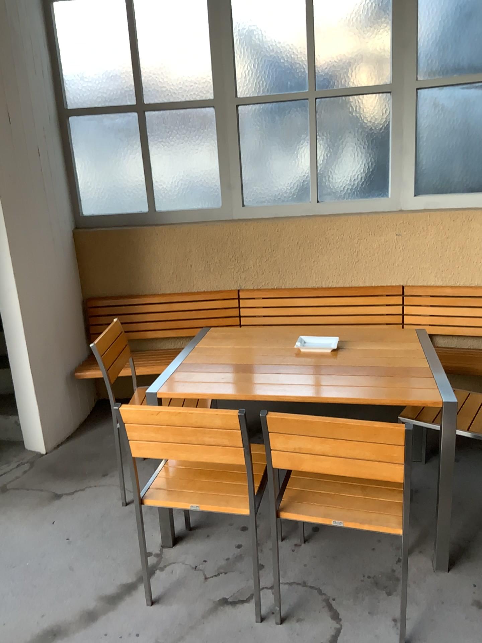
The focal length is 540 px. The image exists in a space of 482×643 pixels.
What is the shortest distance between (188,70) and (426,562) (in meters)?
3.13

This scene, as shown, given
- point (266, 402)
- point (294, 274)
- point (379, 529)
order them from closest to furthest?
point (379, 529) < point (266, 402) < point (294, 274)

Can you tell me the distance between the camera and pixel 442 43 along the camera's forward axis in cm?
324

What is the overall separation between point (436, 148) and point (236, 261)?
57.8 inches

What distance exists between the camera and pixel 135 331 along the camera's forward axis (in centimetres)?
374

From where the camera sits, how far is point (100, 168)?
3.71 m

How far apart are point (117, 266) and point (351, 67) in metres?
2.00

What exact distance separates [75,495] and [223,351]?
1.09 m

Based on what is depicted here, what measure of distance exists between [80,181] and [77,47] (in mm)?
844

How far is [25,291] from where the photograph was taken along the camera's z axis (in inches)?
118

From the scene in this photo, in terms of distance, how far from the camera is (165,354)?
3.64 m

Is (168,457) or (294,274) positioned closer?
(168,457)

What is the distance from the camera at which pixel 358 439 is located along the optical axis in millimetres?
1607

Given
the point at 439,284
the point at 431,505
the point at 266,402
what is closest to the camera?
the point at 266,402

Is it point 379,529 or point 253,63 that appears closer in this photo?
point 379,529

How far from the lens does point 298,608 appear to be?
78.5 inches

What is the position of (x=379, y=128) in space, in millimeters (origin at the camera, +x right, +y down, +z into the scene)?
(896, -1200, 3455)

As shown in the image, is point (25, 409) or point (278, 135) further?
point (278, 135)

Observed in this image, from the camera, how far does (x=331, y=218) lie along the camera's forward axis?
353 cm

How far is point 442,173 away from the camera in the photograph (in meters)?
3.41

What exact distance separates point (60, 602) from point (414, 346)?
1841mm

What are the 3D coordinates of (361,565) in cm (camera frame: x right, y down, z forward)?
(49, 101, 217)

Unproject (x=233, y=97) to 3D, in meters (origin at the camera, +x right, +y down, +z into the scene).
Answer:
(-0.04, -1.43, 3.53)
